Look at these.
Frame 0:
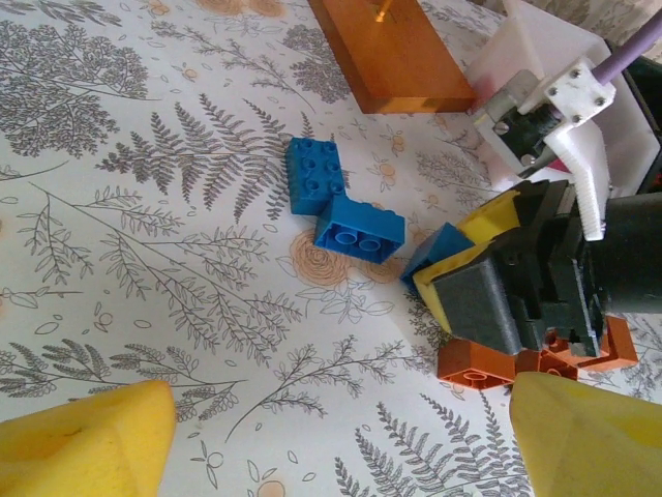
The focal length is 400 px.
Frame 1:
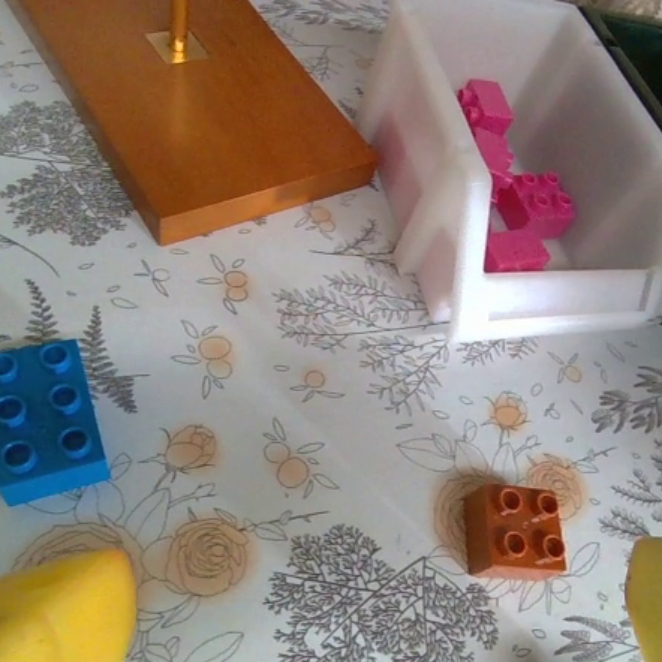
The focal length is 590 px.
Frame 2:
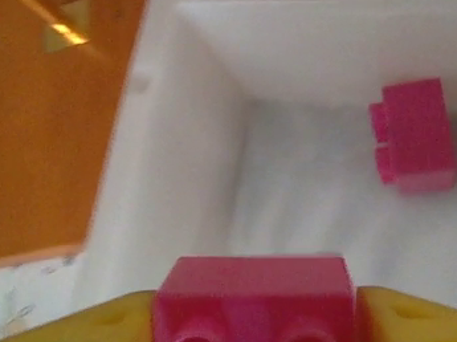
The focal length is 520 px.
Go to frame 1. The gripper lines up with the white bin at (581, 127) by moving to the right.
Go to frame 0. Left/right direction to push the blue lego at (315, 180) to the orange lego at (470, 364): right.
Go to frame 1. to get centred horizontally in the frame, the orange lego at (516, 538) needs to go left.
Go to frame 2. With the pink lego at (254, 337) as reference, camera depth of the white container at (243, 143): farther.
